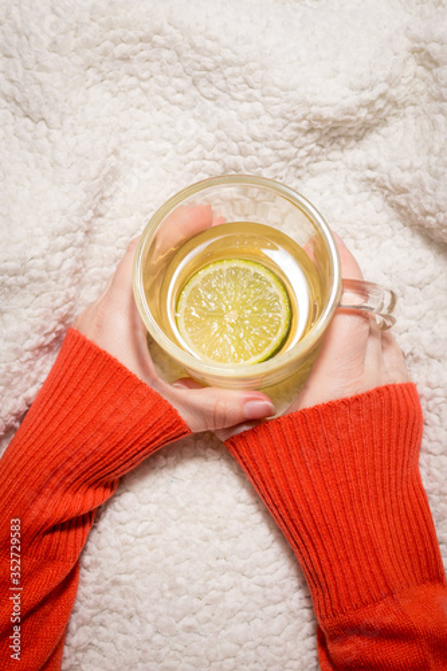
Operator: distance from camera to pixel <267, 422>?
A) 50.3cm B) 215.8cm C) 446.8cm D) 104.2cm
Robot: A
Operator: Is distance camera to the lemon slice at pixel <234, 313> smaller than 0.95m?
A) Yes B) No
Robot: A
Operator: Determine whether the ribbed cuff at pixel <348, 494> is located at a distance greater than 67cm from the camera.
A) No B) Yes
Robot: A
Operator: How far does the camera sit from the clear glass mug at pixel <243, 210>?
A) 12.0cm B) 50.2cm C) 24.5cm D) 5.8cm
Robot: B
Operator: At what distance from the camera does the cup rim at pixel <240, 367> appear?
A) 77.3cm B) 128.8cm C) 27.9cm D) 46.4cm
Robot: D
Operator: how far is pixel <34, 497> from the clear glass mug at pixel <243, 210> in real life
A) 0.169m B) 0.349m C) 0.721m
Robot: A
